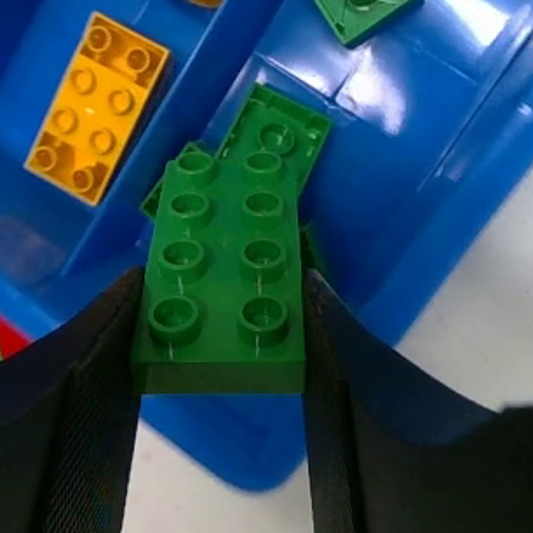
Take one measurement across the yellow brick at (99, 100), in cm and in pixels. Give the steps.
Physical span ≈ 6.3 cm
Edge pixels: (59, 187), (133, 31)
Apparent span = √((133 - 59)² + (187 - 31)²) = 173 px
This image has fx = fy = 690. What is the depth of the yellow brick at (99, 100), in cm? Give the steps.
Distance from the camera = focal length · physical span / apparent span = 690 · 6.3 / 173 = 25.1 cm
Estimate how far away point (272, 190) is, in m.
0.159
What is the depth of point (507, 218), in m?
0.246
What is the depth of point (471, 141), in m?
0.205
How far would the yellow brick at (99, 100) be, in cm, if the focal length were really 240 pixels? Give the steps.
Distance from the camera = focal length · physical span / apparent span = 240 · 6.3 / 173 = 8.7 cm
